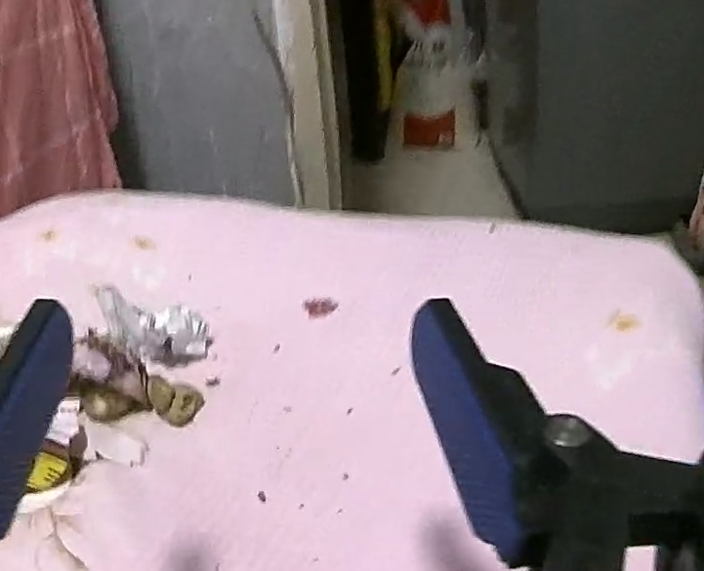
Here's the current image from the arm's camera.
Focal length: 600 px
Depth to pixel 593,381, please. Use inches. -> The camera is 9.0 inches from pixel 593,381.
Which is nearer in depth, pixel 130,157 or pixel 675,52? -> Pixel 130,157 is closest.
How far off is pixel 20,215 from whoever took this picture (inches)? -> It's 15.4 inches away.
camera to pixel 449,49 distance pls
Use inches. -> Roughly 58.9 inches from the viewpoint.
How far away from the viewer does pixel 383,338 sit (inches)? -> Its depth is about 10.7 inches.
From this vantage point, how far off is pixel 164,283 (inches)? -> 12.7 inches or so.
